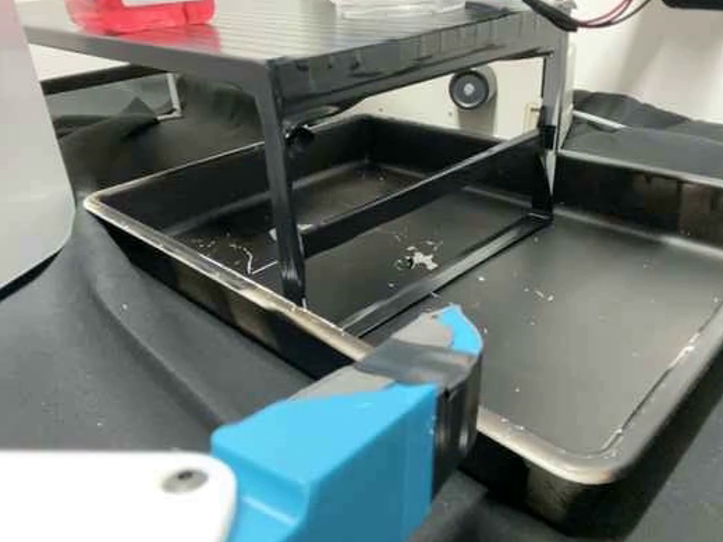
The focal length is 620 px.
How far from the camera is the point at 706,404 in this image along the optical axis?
288 millimetres

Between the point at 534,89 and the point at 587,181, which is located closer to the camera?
the point at 587,181

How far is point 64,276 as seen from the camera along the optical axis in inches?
16.38

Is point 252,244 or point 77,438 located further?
point 252,244

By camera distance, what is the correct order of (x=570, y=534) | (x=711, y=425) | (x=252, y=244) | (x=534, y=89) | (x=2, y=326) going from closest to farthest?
1. (x=570, y=534)
2. (x=711, y=425)
3. (x=2, y=326)
4. (x=252, y=244)
5. (x=534, y=89)

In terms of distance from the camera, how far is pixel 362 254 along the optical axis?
43.8 cm

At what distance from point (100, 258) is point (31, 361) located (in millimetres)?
72

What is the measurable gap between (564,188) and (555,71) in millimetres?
93

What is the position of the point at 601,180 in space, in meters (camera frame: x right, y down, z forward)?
(0.175, -0.066, 0.452)

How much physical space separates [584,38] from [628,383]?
521 millimetres

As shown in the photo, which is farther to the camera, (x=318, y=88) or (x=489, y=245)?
(x=489, y=245)

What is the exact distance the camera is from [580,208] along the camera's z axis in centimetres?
47.0

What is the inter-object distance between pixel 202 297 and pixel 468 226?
0.678 ft

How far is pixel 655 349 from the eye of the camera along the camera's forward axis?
32.9cm

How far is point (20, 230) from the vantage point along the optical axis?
0.412 meters

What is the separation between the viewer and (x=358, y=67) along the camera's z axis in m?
0.285

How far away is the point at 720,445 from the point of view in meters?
0.267

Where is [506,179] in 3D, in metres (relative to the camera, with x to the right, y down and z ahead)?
(0.118, -0.075, 0.502)

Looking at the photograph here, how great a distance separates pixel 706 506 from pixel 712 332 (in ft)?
0.222

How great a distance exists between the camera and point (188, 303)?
0.388 m

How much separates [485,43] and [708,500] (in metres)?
0.248

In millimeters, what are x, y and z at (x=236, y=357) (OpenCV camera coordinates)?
(-67, 46, 338)

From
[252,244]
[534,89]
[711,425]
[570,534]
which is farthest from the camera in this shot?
[534,89]
